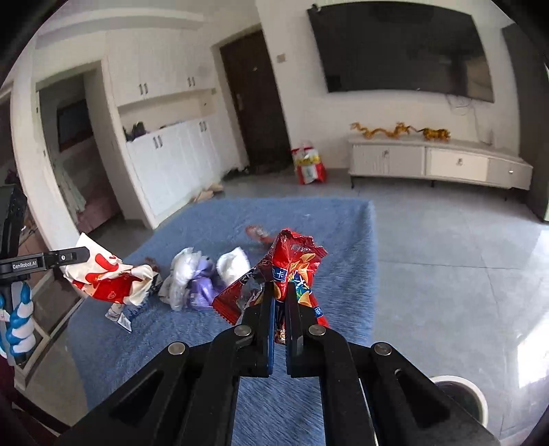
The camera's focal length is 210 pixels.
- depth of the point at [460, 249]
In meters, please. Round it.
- That's 0.80 m.
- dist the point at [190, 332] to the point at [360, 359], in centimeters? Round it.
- The distance is about 26 cm.
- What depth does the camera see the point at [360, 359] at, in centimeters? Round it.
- 7 cm from the camera.
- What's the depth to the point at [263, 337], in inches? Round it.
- It's about 3 in away.
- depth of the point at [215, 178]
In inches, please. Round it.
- Somewhere near 108 in.
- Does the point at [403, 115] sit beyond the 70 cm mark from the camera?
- Yes.
